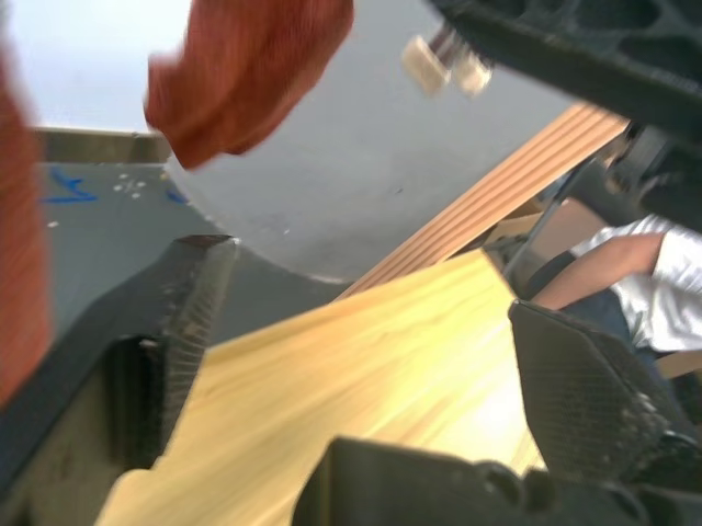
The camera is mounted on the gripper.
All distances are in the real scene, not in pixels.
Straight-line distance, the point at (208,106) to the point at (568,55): 118 mm.
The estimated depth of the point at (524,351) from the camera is 97 mm.
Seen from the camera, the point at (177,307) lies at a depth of 66 mm.
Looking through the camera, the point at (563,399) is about 82 mm away.
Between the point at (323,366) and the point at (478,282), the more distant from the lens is the point at (478,282).
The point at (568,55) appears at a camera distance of 65 mm.
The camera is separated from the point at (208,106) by 148 mm.
